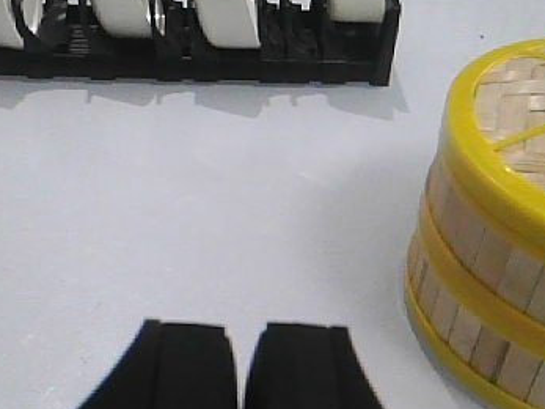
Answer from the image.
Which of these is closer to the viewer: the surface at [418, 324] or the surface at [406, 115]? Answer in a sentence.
Between the surface at [418, 324] and the surface at [406, 115], the one more in the foreground is the surface at [418, 324].
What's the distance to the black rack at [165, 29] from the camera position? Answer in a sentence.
The black rack at [165, 29] appears at a camera distance of 28.2 inches.
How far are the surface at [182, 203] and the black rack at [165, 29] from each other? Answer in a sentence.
The distance separating the surface at [182, 203] and the black rack at [165, 29] is roughly 8.5 inches.
